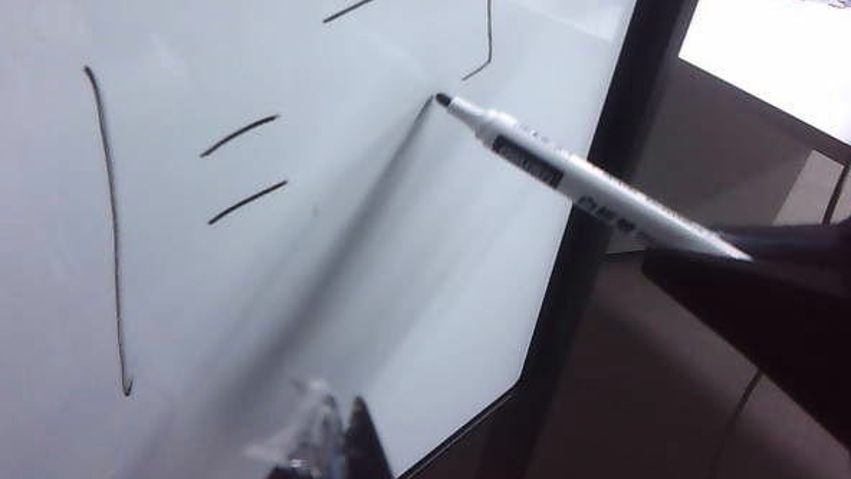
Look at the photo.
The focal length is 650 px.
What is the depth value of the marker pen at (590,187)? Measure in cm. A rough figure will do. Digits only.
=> 23
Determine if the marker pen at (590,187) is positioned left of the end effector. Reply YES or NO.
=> NO.
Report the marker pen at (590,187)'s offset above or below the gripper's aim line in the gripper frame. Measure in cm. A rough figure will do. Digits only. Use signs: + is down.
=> 4
